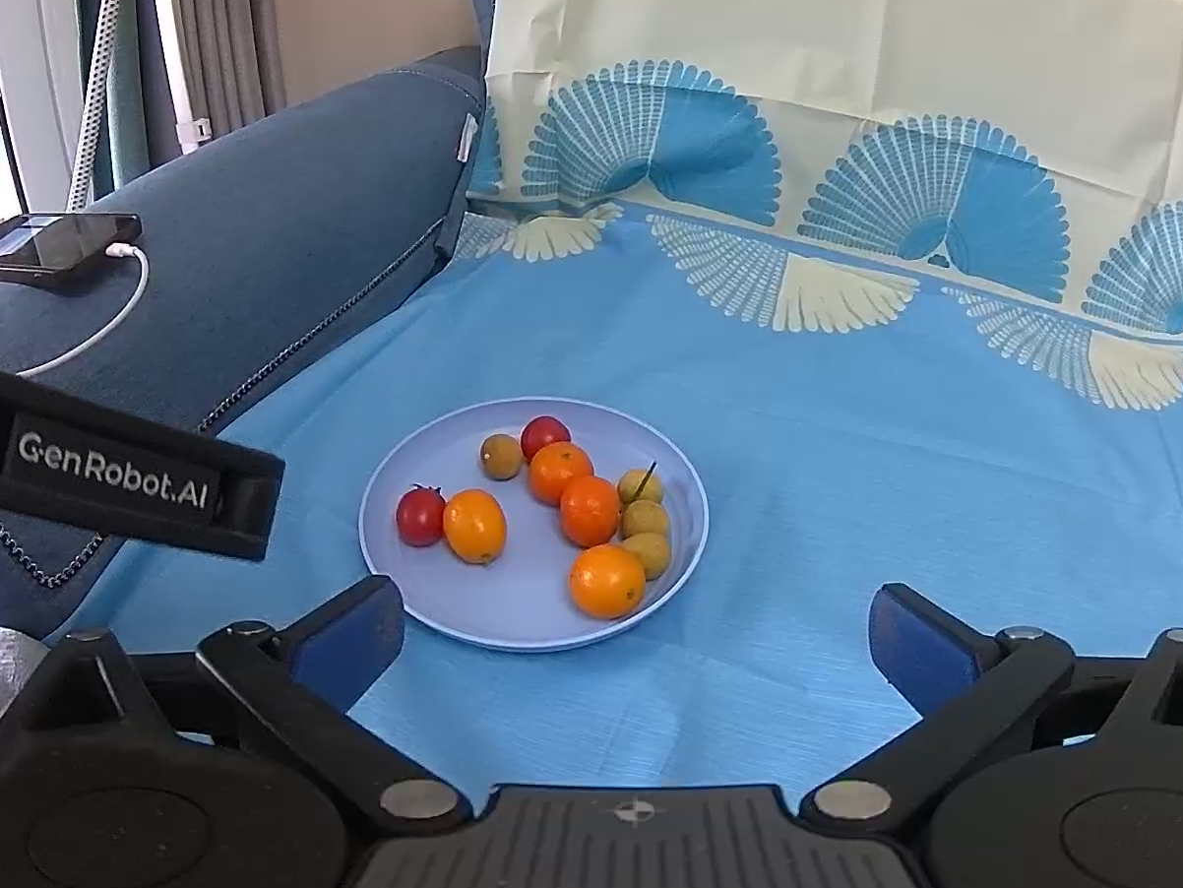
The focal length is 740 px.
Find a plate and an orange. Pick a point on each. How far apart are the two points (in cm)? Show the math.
Plate: pixel (511, 603), depth ≈ 36.9 cm
Orange: pixel (604, 577), depth ≈ 35.5 cm
Gap in the image plane ≈ 5.3 cm
Depth gap = 36.9 - 35.5 = 1.4 cm
Straight-line distance = √(gap in the image plane² + depth gap²) = √(5.3² + 1.4²) = 5.5 cm
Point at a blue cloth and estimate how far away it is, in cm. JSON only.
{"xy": [867, 457], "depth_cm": 47.8}
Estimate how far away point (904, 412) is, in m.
0.512
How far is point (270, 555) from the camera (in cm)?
37.6
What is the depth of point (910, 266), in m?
0.663
